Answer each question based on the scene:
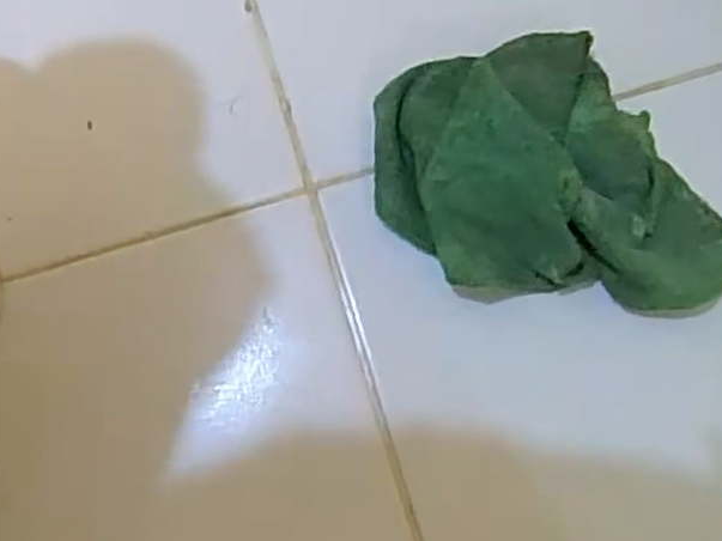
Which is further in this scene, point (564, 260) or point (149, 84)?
point (149, 84)

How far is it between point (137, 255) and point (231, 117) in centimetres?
9.1

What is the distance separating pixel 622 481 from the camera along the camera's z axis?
43.5cm

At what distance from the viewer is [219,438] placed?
50.5 centimetres

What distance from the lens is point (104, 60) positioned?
0.494 metres

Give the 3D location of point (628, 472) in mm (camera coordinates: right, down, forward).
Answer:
(132, 100, 435)

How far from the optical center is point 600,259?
433 mm

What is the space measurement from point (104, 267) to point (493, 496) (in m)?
0.239

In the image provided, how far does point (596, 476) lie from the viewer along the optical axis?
0.438 meters

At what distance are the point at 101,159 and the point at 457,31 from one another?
23.9 cm

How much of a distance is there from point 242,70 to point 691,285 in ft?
0.870

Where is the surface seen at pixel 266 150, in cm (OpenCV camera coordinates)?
(-5.2, -6.6, 48.5)

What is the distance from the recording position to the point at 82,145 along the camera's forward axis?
490 millimetres

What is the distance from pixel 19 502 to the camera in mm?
484

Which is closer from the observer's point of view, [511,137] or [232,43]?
[511,137]

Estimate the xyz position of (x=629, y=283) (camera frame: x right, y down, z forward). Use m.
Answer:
(0.132, 0.006, 0.435)

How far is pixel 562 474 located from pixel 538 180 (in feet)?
0.484

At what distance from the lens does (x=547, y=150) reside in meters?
0.421

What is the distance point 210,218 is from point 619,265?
215 millimetres

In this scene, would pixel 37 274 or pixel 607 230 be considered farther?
pixel 37 274

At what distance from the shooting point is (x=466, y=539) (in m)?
0.443
